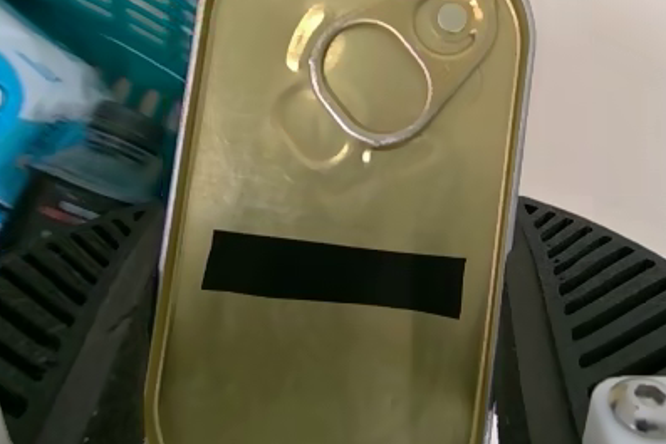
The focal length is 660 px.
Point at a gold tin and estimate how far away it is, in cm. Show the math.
Location: (317, 421)
Opposite edges: (169, 208), (507, 249)
Apparent span = √((507 − 169)² + (249 − 208)²) = 340 px
Physical span ≈ 5.8 cm
Distance = focal length × physical span / apparent span = 660 × 5.8 / 340 = 11.3 cm
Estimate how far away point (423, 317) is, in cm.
11.2
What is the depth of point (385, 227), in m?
0.113
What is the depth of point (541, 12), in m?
0.333
